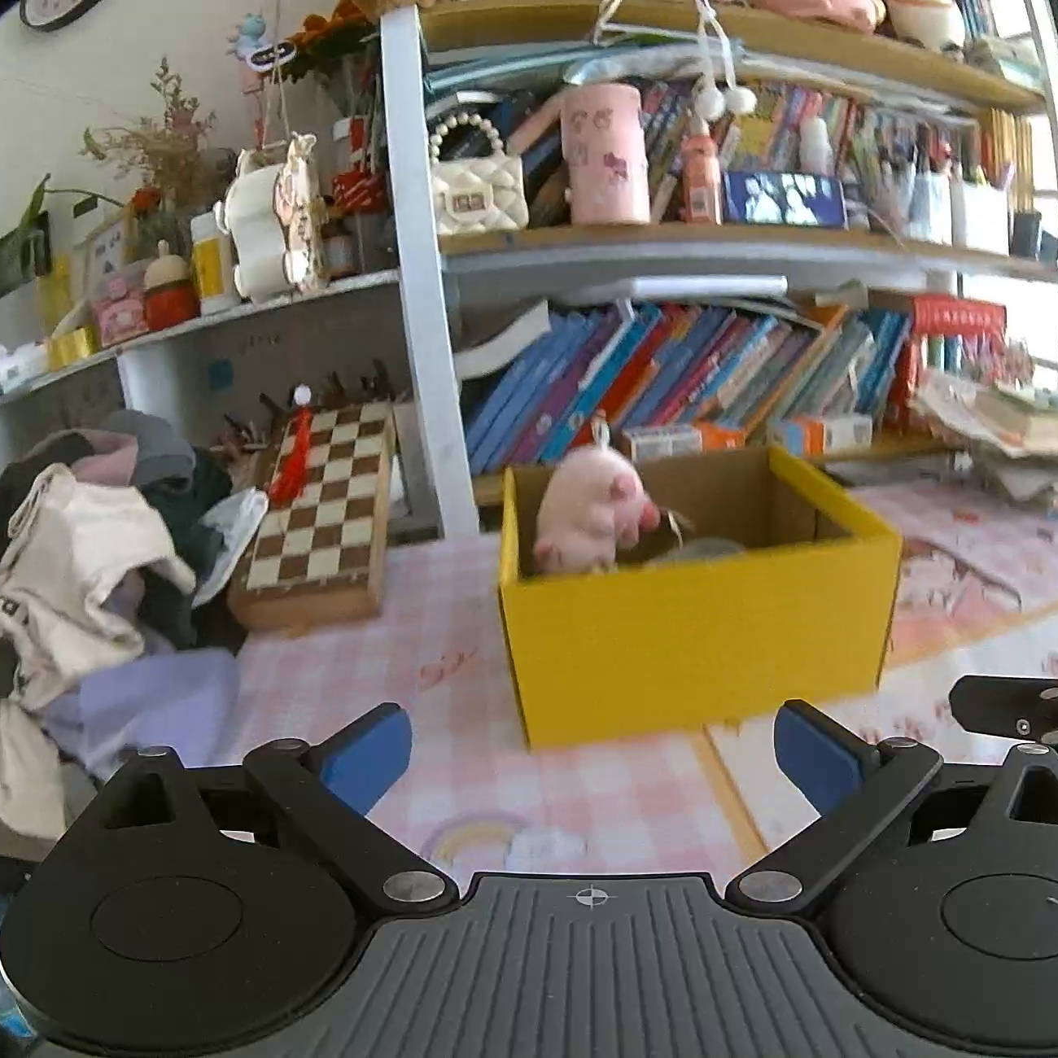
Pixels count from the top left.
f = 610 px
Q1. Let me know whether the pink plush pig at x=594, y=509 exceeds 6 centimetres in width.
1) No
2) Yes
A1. 2) Yes

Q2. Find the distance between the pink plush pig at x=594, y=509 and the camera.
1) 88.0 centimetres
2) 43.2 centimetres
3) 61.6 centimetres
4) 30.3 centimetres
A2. 2) 43.2 centimetres

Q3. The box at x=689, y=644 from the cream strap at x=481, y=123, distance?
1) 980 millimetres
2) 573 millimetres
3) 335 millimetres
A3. 2) 573 millimetres

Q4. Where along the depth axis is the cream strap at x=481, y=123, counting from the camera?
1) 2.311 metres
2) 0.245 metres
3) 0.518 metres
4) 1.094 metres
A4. 3) 0.518 metres

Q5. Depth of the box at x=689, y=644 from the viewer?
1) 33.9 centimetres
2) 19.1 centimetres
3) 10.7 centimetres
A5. 1) 33.9 centimetres

